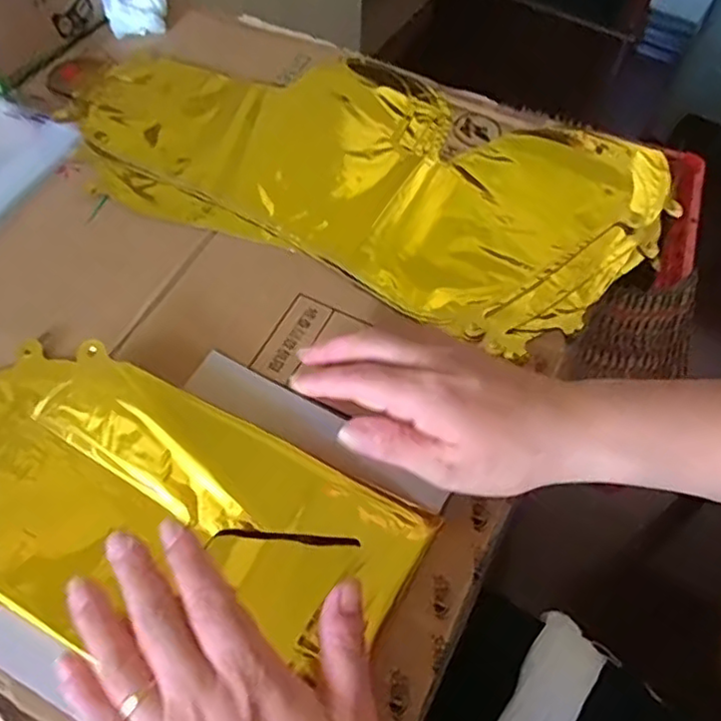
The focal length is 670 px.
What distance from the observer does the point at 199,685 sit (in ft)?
0.854

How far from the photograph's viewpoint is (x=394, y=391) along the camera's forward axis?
0.324m

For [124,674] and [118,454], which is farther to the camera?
[118,454]

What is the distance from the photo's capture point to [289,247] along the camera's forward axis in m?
0.456

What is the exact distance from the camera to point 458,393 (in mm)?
314

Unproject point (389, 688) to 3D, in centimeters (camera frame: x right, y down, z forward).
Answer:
(1.4, 15.9, 31.8)

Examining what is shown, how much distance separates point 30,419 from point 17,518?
0.056 meters

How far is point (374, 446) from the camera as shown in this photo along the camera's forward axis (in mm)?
330

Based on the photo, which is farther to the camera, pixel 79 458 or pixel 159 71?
pixel 159 71

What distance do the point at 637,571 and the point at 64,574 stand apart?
0.568 metres

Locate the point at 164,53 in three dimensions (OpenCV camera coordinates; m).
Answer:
(-0.162, -0.254, 0.572)

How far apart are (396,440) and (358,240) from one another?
183mm

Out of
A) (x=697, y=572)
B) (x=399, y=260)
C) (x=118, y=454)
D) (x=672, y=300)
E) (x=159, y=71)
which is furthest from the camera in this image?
(x=672, y=300)

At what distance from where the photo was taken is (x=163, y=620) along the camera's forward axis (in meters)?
0.274

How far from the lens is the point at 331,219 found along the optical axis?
471mm

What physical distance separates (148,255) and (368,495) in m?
0.220

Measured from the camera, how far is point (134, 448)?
1.192ft

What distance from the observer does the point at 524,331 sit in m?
0.426

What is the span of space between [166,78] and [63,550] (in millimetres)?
383

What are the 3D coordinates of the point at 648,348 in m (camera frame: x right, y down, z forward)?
(0.317, -0.013, 0.725)

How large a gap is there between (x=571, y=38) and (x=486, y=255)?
1.664 meters

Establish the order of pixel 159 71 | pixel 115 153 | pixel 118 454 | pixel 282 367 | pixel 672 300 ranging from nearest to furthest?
pixel 118 454 < pixel 282 367 < pixel 115 153 < pixel 159 71 < pixel 672 300
